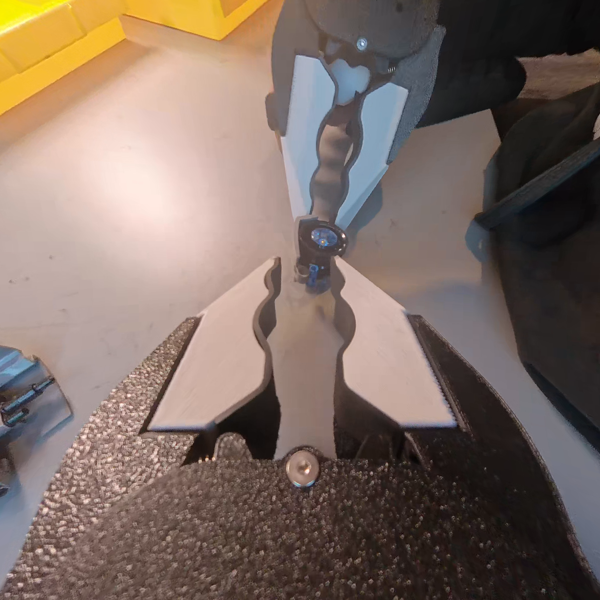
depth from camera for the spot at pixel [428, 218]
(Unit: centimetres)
21.5 cm
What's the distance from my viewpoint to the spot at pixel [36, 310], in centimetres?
19.2 cm
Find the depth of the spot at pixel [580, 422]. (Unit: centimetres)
14.8 cm
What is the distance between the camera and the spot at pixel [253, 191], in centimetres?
22.9 cm
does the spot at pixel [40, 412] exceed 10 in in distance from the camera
No
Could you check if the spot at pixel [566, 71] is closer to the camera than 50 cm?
Yes
